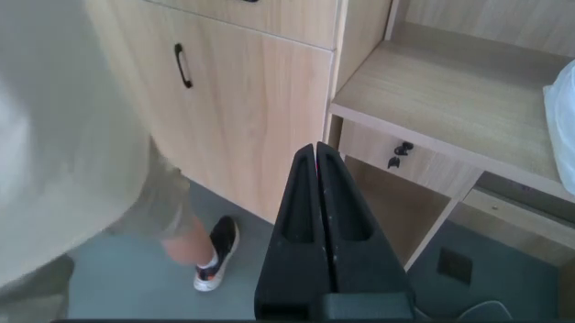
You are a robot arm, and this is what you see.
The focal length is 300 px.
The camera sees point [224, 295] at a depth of 90.6 cm.
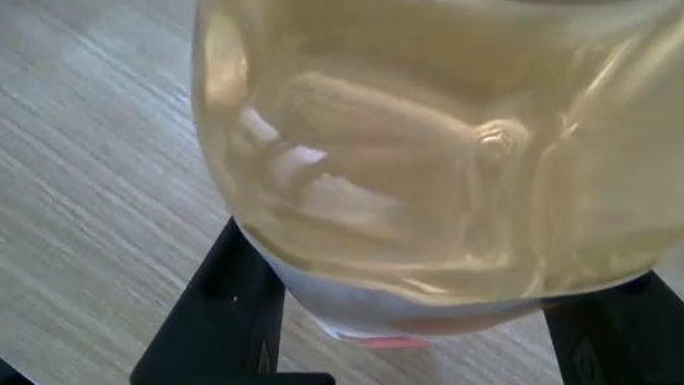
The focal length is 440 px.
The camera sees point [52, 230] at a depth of 21.5 cm.
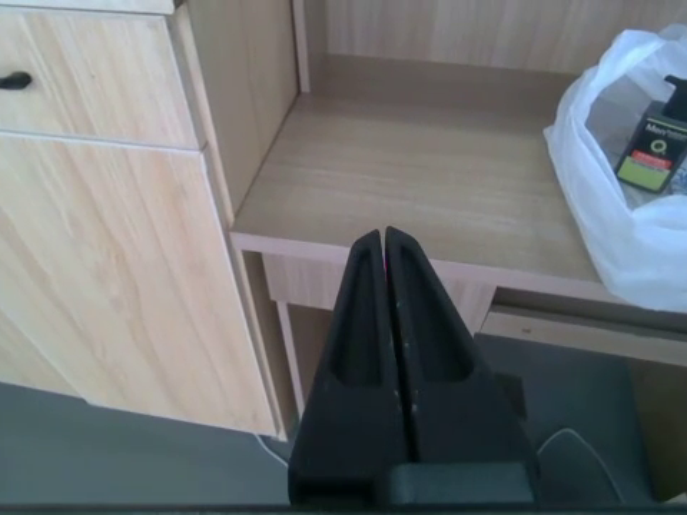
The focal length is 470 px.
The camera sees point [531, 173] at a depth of 57.0 cm.
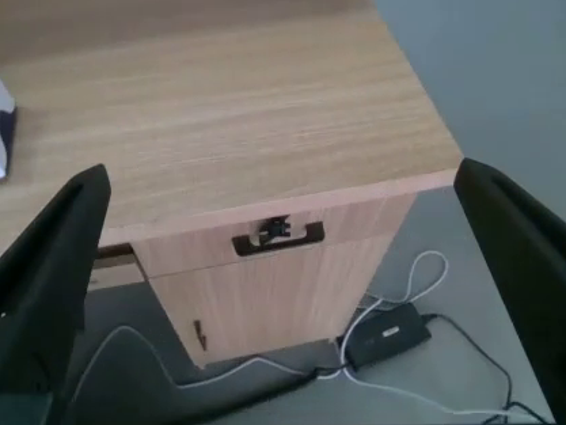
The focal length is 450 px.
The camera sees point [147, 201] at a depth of 40.2 cm.
